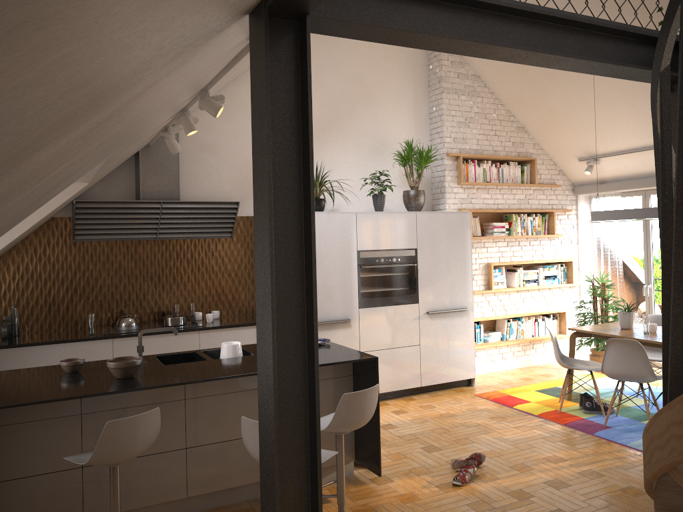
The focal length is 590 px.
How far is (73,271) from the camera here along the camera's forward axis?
5593mm

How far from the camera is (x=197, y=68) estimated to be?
2.14m

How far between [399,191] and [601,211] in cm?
232

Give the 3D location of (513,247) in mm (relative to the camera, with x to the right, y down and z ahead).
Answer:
(2236, 210, 7695)

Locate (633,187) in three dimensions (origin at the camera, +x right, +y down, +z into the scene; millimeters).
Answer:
(3635, -539, 7361)

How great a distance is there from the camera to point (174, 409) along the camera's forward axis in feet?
12.1

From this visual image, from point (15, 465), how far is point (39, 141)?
2.86 metres

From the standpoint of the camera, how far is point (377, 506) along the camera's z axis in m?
3.78

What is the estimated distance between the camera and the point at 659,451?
154 cm

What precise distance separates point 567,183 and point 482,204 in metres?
1.53

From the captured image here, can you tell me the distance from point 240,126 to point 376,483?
389cm

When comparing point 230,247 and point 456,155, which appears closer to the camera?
point 230,247

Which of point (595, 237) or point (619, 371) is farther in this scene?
point (595, 237)

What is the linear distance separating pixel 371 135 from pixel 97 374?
174 inches

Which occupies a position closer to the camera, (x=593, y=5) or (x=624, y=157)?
(x=593, y=5)

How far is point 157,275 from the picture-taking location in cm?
594

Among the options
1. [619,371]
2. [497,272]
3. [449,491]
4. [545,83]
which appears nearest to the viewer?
[449,491]

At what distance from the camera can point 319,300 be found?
588 cm

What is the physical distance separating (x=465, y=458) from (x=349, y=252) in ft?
7.58

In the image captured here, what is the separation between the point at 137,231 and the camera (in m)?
5.75

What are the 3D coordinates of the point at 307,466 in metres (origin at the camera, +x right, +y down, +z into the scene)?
(-0.10, 0.68, 1.70)

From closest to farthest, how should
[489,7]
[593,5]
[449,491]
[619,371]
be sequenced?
1. [489,7]
2. [449,491]
3. [619,371]
4. [593,5]

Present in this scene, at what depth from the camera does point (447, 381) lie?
6.56m
